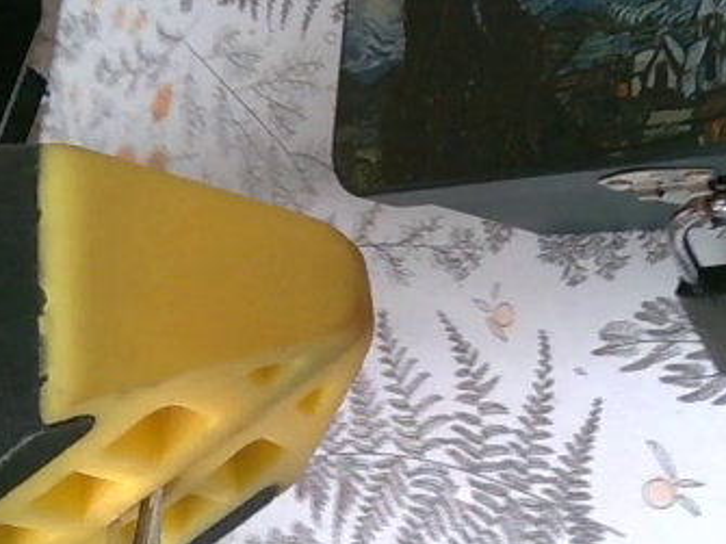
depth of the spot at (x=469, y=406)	26.9 cm
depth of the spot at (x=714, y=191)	16.4 cm
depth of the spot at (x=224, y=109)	41.1 cm
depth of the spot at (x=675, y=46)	14.8 cm
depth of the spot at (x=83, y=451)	9.2 cm
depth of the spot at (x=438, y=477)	27.4 cm
